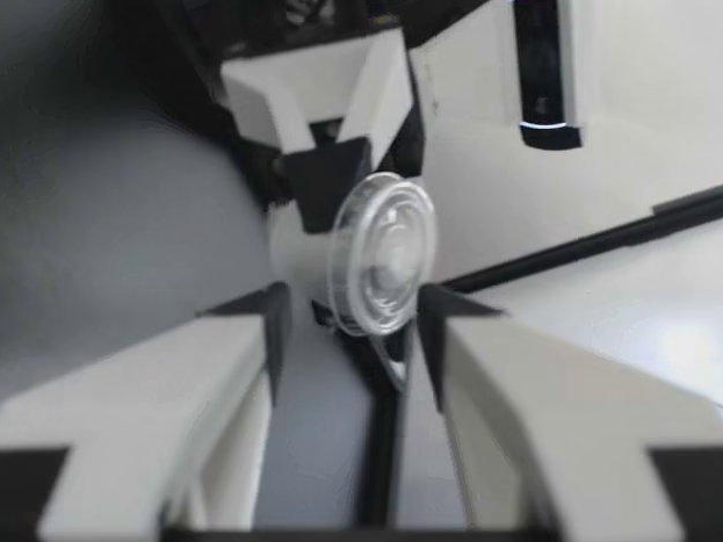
depth at the surface at (635, 326) (cm) = 72.0
the surface at (634, 264) depth estimate (cm) = 73.6
3D distance between the surface at (490, 167) and the surface at (528, 291) (cm) = 15.6
straight-line distance the surface at (513, 160) to the surface at (634, 264) (cm) = 17.8
estimated depth of the surface at (670, 127) (cm) = 78.0
